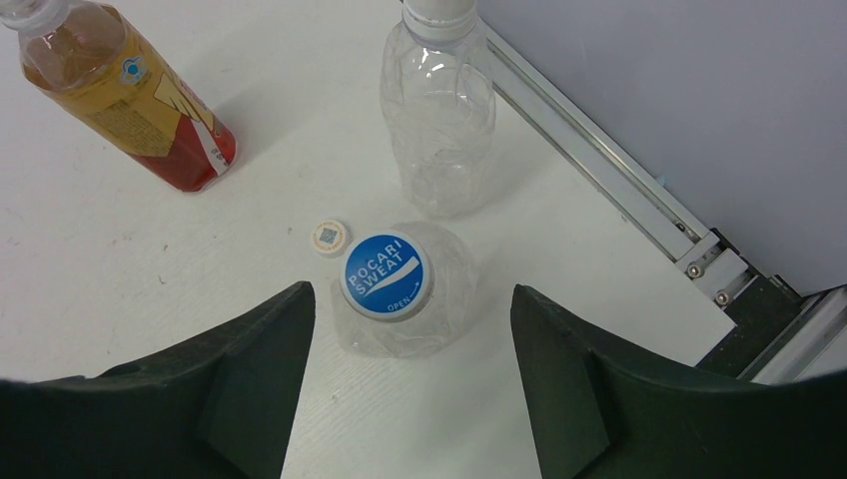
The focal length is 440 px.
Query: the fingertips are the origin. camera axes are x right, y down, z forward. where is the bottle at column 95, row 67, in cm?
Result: (-18.4, -11.7, 9.7)
